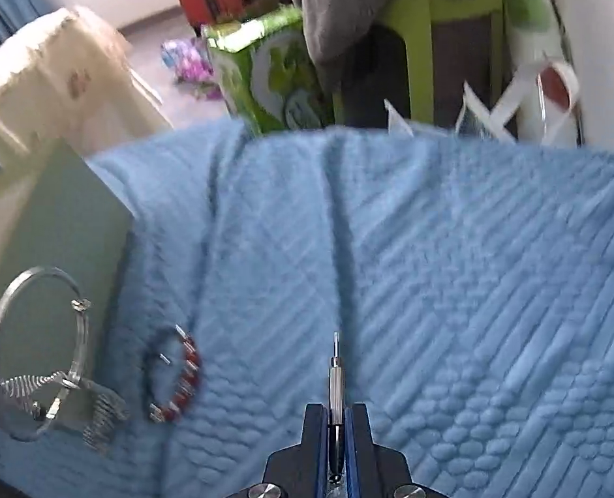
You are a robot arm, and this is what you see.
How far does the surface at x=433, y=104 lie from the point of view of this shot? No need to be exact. Around 59 cm.
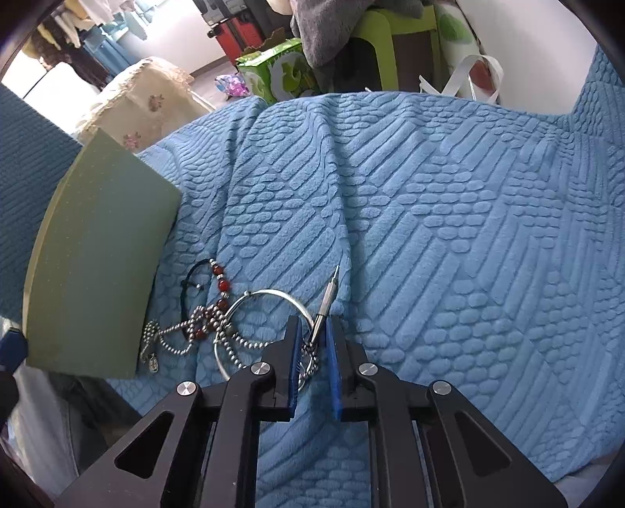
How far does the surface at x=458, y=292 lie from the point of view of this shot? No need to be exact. Around 12 cm.
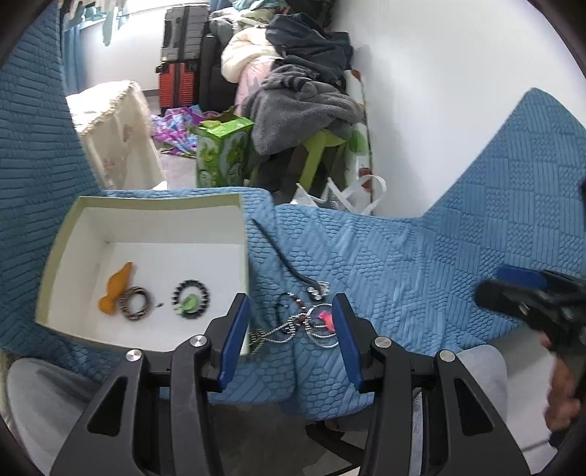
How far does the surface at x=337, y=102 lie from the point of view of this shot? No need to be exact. Around 54 cm.
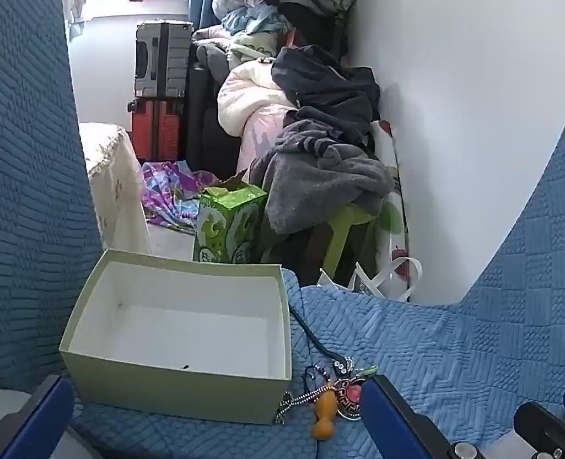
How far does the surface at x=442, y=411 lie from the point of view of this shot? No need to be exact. Around 44 cm.
